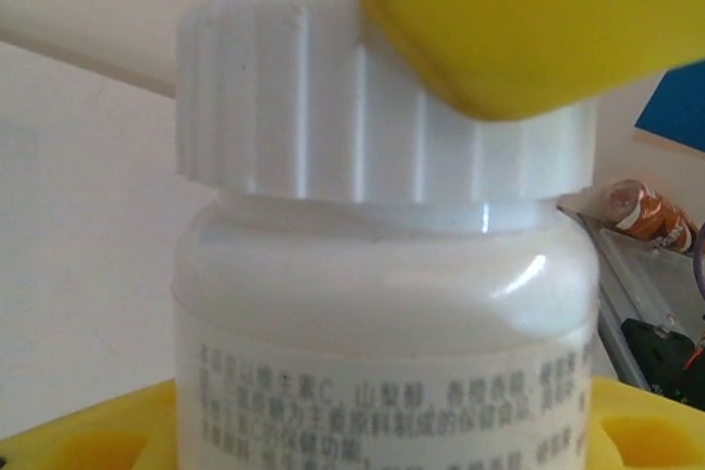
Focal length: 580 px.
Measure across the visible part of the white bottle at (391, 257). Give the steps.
Real size ≈ 4.2 cm
Edge pixels: (176, 257), (594, 257)
Apparent size = 594 - 176 = 418 px
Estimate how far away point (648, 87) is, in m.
0.638
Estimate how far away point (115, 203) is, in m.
0.422
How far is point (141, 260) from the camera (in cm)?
37.9
